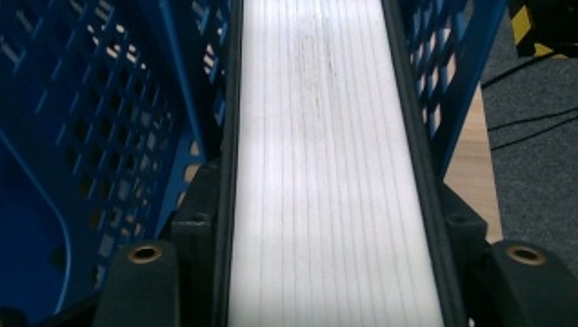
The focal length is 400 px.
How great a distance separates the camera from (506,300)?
6.3 cm

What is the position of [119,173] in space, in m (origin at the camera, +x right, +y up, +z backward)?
(-0.103, -0.006, -0.235)

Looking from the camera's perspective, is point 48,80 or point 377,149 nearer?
point 377,149

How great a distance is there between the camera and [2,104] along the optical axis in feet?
0.480

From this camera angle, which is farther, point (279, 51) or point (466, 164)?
point (466, 164)

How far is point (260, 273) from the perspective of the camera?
0.069m

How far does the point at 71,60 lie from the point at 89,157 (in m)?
0.050

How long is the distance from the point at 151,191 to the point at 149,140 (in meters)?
0.037

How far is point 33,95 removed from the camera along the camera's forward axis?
0.163 metres

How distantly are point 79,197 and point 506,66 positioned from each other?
115.6 centimetres

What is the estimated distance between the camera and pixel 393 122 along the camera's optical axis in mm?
83

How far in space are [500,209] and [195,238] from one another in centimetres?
97.8

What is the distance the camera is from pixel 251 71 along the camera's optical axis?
3.48 inches

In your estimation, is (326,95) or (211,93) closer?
(326,95)

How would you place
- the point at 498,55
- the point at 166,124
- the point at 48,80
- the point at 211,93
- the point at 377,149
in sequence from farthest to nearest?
the point at 498,55
the point at 166,124
the point at 48,80
the point at 211,93
the point at 377,149

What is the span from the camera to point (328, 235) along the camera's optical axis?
0.237ft

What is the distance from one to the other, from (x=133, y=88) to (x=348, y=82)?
0.197 metres

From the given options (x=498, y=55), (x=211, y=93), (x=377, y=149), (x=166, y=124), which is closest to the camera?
(x=377, y=149)

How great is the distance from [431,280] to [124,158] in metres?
0.214

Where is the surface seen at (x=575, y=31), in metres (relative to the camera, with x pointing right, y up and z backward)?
(0.778, 0.359, -1.091)

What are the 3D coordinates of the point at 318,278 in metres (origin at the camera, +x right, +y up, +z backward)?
(0.005, -0.020, -0.069)

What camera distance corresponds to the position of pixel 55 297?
0.237m

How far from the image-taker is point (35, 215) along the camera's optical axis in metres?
0.214
